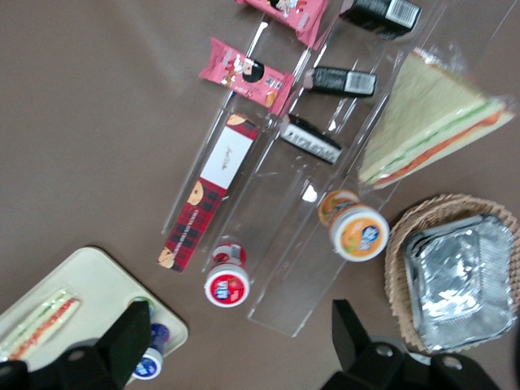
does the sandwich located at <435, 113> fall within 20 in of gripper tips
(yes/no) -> yes
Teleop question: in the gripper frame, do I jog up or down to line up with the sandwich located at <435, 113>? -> up
